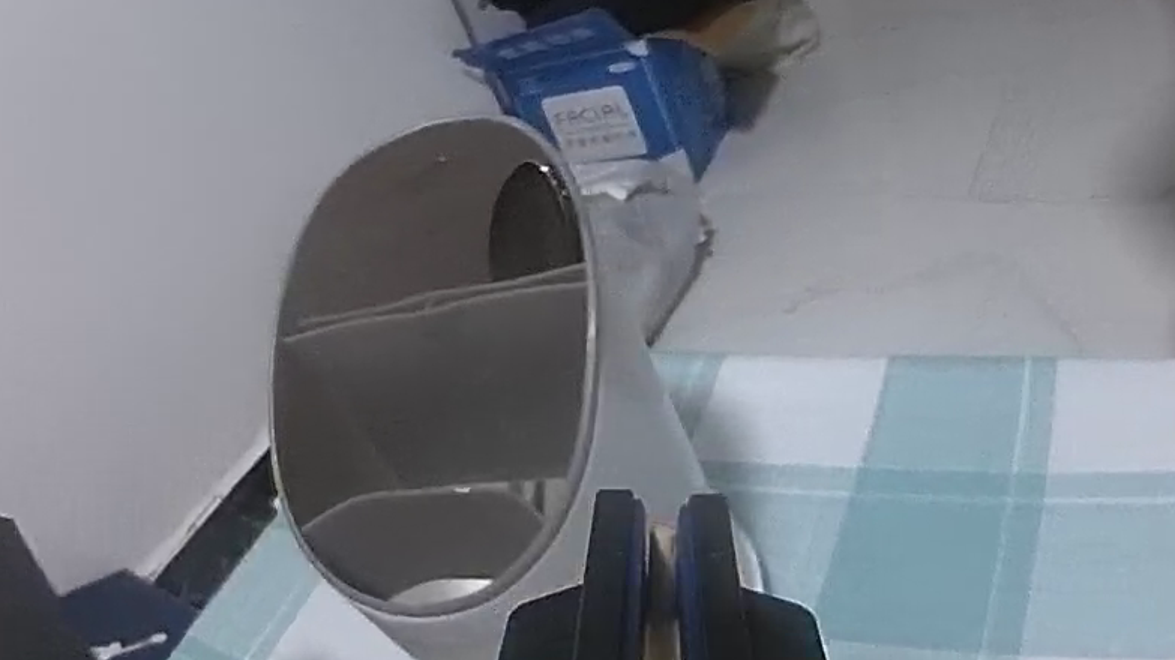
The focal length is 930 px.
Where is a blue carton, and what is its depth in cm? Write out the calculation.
Position in the image: (608, 98)
Opposite edges: (492, 90), (723, 93)
Size in pixels = √((723 − 492)² + (93 − 90)²) = 231 px
True size ≈ 38.9 cm
Distance from the camera = focal length × true size / size in pixels = 930 × 38.9 / 231 = 156.6 cm
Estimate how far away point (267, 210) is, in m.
1.144
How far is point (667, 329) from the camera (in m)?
1.204
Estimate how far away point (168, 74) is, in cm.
100.3
